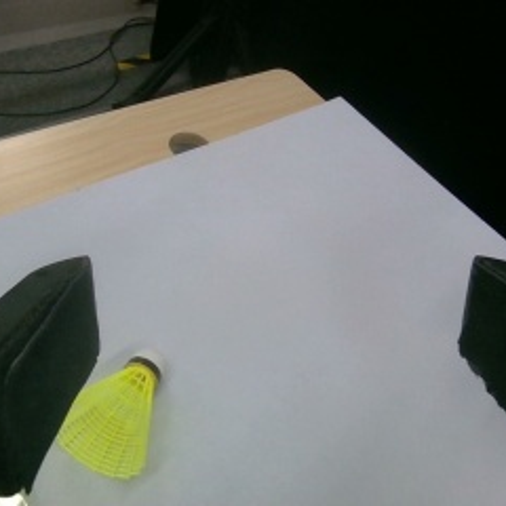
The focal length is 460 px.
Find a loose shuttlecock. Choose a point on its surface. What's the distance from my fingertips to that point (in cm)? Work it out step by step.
Where the fingertips would meet: pixel (276, 279), depth: about 11.2 cm
Loose shuttlecock: pixel (112, 416), depth: about 29.3 cm
Ahead = object depth - fingertip depth = 29.3 - 11.2 = 18.1 cm
Right of the fingertips: about -8.8 cm
Down from the fingertips: about 9.9 cm
Distance = sqrt(ahead^2 + right^2 + down^2) = sqrt(18.1^2 + (-8.8)^2 + 9.9^2) = 22.4 cm
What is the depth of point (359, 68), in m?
1.164
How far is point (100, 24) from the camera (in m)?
1.756
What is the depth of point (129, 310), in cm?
35.5
